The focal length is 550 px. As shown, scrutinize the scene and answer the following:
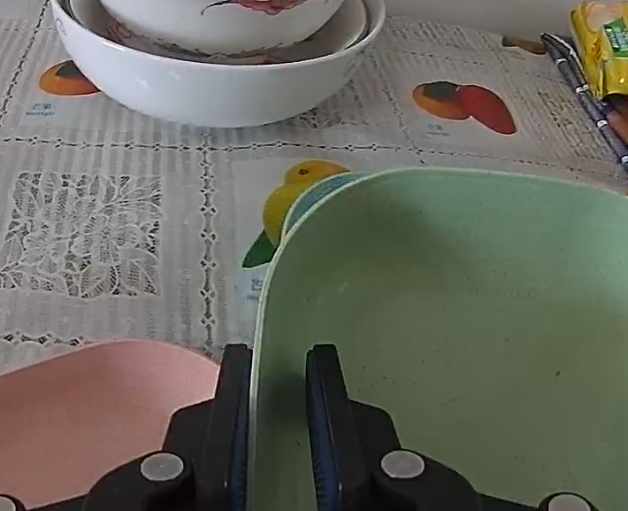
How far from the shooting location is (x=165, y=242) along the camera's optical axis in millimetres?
246

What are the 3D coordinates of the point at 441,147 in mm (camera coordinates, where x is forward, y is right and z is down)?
(330, 80, -66)

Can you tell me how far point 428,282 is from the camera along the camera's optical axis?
15.8 cm

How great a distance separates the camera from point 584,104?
419 millimetres

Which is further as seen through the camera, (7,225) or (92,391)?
(7,225)

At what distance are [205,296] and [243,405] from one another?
141mm

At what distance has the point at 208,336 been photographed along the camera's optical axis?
0.226m

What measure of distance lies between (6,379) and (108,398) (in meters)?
0.038

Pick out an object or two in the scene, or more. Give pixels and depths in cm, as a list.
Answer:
- large white bowl (215, 73): 22.7 cm
- pink plate (56, 450): 17.3 cm
- square green plate (498, 370): 14.9 cm

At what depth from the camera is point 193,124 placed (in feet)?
0.890

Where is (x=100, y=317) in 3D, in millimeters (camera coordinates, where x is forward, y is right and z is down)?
(217, -90, 27)

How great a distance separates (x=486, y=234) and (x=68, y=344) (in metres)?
0.165

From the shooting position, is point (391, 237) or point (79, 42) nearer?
point (391, 237)

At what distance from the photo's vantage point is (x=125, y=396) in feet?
0.613

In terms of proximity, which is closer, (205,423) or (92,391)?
(205,423)

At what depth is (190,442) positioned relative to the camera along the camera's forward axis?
8.7cm

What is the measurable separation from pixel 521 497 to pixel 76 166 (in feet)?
0.812

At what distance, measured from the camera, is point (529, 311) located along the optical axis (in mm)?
157
